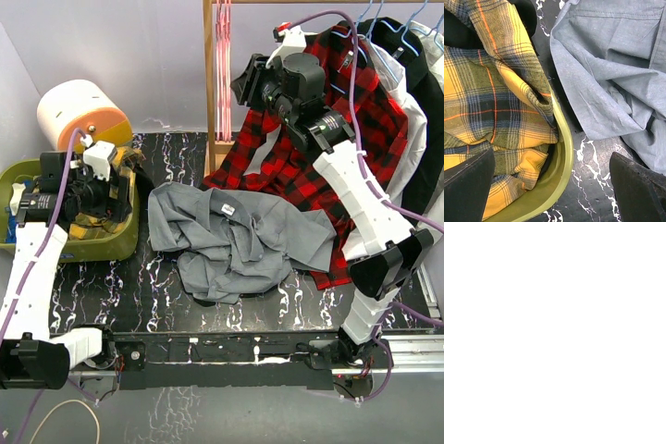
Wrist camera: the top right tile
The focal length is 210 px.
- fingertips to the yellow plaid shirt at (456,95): 18.8 centimetres
